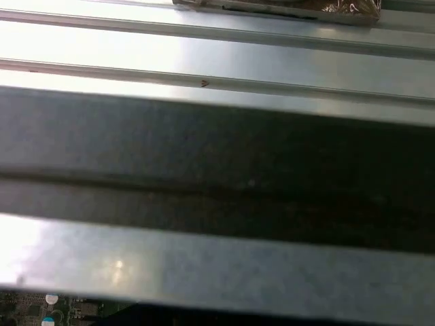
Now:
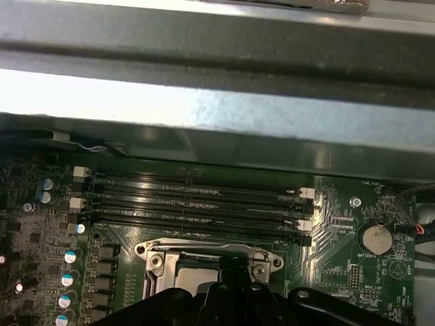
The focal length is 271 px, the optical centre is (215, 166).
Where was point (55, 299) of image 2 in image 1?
out of view
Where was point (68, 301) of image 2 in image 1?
out of view
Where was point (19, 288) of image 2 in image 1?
out of view
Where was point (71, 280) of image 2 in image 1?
[52, 323]
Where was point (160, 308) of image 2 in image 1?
on the gripper
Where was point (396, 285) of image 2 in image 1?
out of view
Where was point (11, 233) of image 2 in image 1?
out of view
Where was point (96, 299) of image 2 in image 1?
out of view
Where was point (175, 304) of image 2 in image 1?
out of view
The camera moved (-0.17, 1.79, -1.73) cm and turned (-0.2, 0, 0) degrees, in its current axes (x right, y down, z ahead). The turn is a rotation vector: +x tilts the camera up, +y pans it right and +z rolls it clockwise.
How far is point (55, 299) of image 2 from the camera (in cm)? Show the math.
Match in image 1: out of view, so can't triangulate
Depth ~ 18.2 cm
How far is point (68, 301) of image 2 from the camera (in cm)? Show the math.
Match in image 1: out of view, so can't triangulate
Depth ~ 17.4 cm
